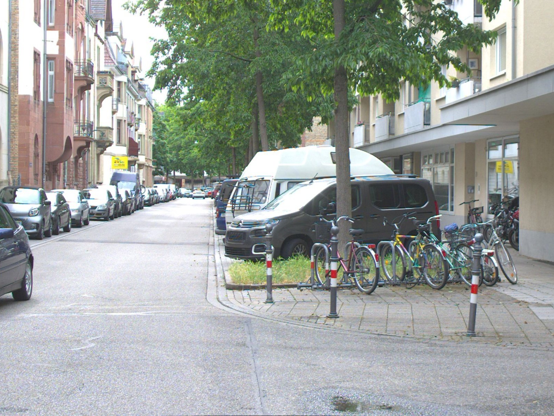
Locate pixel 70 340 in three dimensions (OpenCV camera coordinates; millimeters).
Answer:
(-1966, 1252, 11296)

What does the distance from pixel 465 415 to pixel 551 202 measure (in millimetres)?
17423

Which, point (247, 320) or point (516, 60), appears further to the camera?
point (516, 60)

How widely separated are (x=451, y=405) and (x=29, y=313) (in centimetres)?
715

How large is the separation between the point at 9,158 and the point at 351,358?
3760cm

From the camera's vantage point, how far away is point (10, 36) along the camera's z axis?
45.8m

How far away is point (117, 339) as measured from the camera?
1126 centimetres

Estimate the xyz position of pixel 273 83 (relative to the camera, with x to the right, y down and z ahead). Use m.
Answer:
(-0.15, -4.43, 42.42)

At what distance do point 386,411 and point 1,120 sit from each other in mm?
37865

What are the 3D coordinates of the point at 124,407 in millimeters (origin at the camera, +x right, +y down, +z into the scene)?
(-1009, 1313, 7848)

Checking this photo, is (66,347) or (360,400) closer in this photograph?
(360,400)

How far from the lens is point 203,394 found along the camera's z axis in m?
8.28

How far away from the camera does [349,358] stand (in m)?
10.3

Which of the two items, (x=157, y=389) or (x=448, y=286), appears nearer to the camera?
(x=157, y=389)

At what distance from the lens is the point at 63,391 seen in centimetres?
839

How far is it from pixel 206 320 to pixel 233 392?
4581 millimetres

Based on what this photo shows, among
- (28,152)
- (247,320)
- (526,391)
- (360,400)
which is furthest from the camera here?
(28,152)

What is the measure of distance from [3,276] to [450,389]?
23.7 ft

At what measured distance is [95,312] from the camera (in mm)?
14039

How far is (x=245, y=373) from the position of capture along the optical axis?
371 inches

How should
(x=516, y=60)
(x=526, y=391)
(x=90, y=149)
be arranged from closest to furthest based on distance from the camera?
(x=526, y=391) → (x=516, y=60) → (x=90, y=149)

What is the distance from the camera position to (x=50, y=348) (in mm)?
10847

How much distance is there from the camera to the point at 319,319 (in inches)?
537
